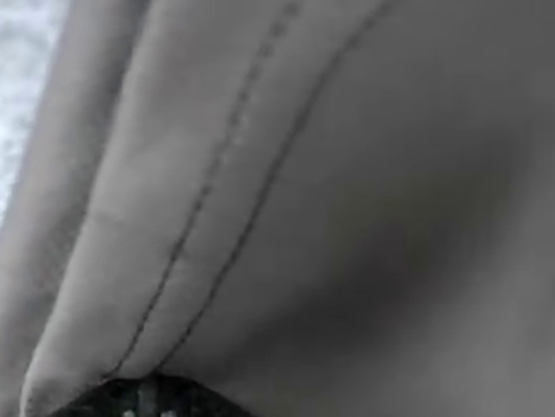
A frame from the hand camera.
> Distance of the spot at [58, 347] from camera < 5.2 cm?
no
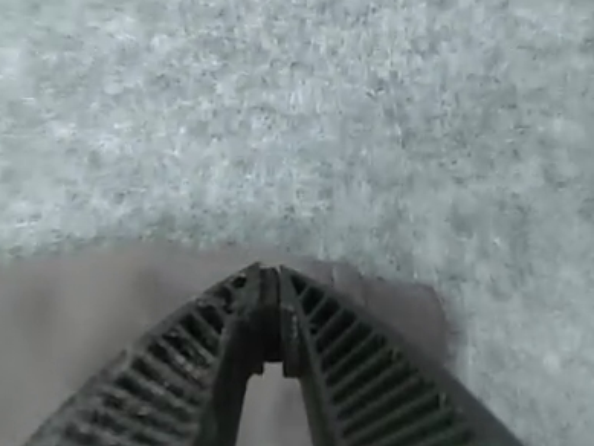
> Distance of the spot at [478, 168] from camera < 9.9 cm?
no
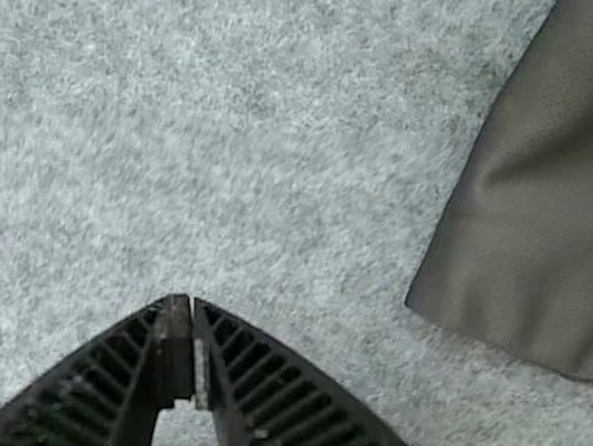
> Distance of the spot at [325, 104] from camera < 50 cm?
yes
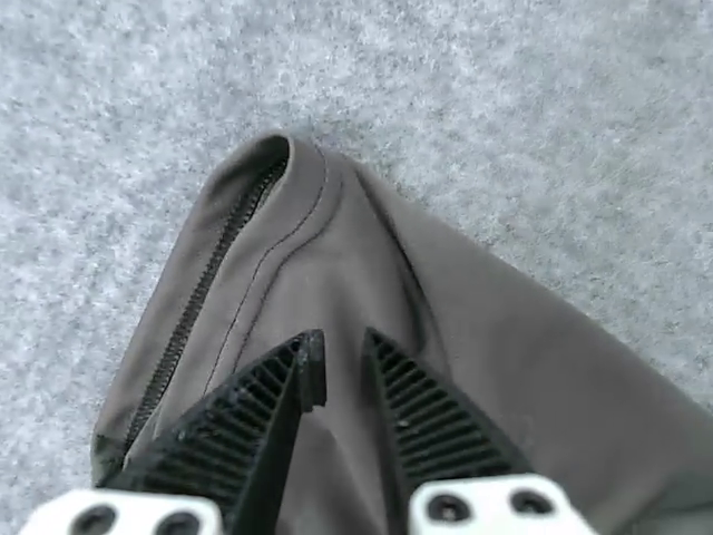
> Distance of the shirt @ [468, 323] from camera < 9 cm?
no
